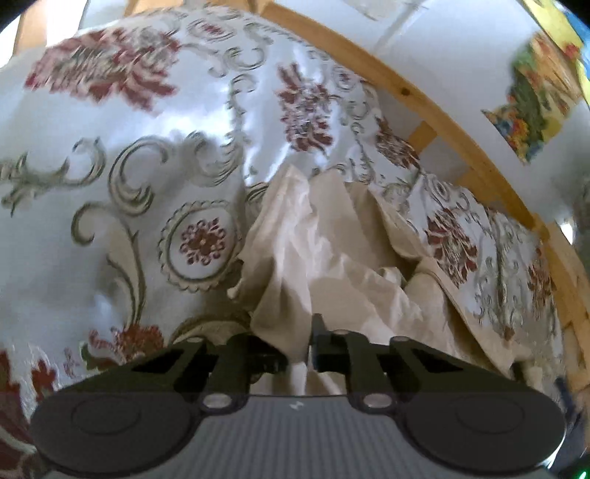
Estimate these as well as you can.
Prompt: Along the viewing direction, how far away is pixel [252, 193] in inches? Tell me briefly.
Response: I'd say 10.5 inches.

Prompt: I'd like to know which is nearer the camera: pixel [89, 187] or pixel [480, 199]. Tell me briefly.
Response: It's pixel [89, 187].

Prompt: Who's closer to the camera, pixel [294, 49] or pixel [252, 101]? Tell me briefly.
Response: Pixel [252, 101] is closest.

Prompt: please estimate depth for pixel [396, 78]
In inches, please. Tell me briefly.
Response: Pixel [396, 78] sits about 20.0 inches away.

Prompt: How far is pixel [170, 158] from me, looking through this camera in inches? Tell me briefly.
Response: About 7.6 inches from the camera.

Prompt: How far is pixel [480, 199] away from pixel [396, 78] in inches? Tell me briefly.
Response: Estimated: 16.2 inches.

